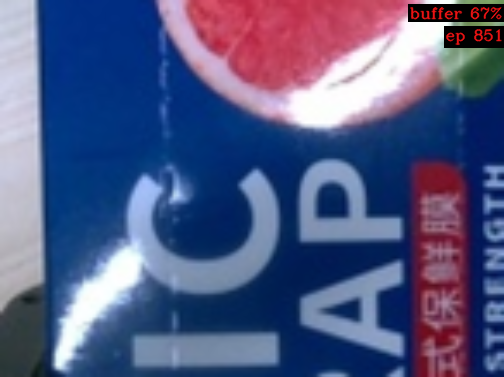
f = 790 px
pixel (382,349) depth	0.08 metres.
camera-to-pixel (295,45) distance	0.08 metres.
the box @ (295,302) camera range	0.08 metres.
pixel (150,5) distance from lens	0.08 metres.
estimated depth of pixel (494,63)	0.09 metres.
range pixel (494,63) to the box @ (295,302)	0.03 metres.
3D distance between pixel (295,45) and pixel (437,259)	0.03 metres.
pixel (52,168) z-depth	0.08 metres.
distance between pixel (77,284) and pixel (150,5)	0.03 metres.
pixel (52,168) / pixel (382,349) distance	0.04 metres.
